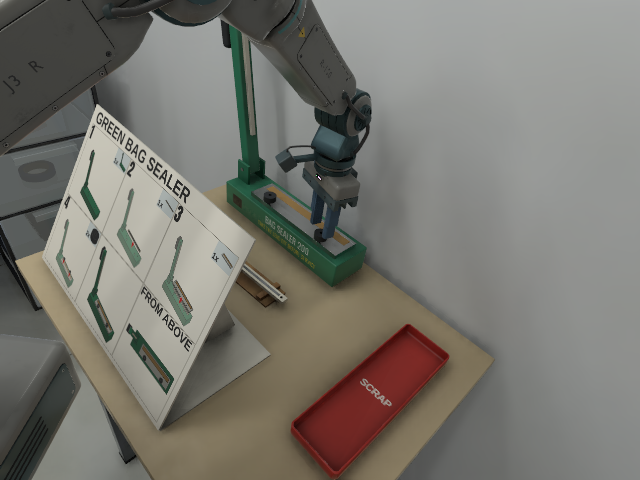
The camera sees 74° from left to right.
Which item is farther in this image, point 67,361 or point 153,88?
point 153,88

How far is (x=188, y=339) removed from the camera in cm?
54.3

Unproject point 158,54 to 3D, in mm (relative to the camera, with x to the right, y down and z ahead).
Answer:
(-456, -523, 1199)

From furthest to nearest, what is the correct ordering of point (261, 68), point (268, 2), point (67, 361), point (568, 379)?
point (261, 68)
point (568, 379)
point (67, 361)
point (268, 2)

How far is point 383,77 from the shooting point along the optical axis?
70.2 centimetres

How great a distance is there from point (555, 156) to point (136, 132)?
139.5 cm

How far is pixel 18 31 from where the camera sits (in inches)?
10.63

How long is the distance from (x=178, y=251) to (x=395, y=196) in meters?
0.405

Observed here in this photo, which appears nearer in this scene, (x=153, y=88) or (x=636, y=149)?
(x=636, y=149)

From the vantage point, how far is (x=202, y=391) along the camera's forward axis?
61.9cm

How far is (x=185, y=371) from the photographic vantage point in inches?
21.36

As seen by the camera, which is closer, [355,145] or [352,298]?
[355,145]

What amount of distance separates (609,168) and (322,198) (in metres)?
0.402

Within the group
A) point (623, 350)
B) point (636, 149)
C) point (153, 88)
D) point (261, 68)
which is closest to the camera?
point (636, 149)

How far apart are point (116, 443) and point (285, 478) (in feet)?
3.013

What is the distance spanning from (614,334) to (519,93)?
360mm

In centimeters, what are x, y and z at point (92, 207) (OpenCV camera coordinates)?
(-36.7, -5.2, 68.6)

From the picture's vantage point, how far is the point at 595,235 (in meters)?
0.564

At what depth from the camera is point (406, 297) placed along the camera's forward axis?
823 millimetres

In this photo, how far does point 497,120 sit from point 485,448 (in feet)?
2.169

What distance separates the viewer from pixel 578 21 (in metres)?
0.488

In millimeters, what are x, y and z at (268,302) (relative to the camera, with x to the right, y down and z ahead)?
(-92, 112, 761)

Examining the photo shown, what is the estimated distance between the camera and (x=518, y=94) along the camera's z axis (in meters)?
0.564
